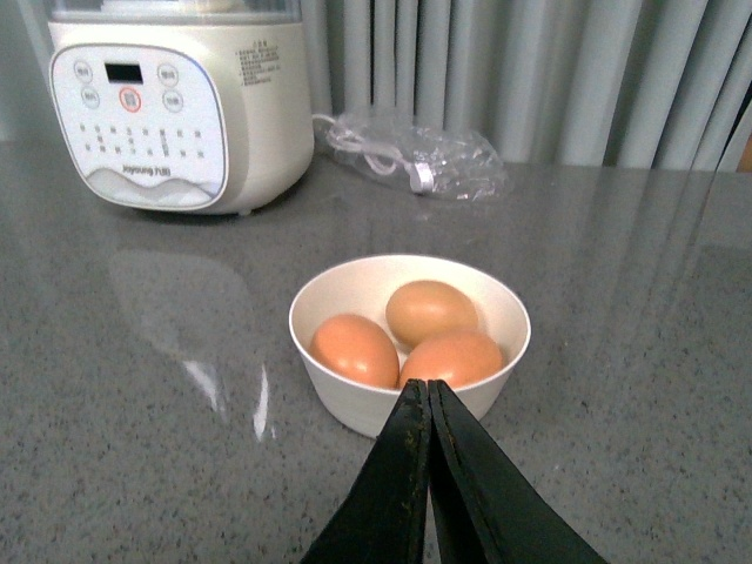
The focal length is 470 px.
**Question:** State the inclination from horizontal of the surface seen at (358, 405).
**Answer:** Approximately 75°

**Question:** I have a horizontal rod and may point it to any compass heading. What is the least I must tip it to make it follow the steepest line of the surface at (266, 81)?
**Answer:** Approximately 87°

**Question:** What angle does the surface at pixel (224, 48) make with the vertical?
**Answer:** Approximately 8°

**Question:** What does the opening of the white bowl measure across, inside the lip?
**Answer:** Approximately 111mm

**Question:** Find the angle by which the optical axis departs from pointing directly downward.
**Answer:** Approximately 60°

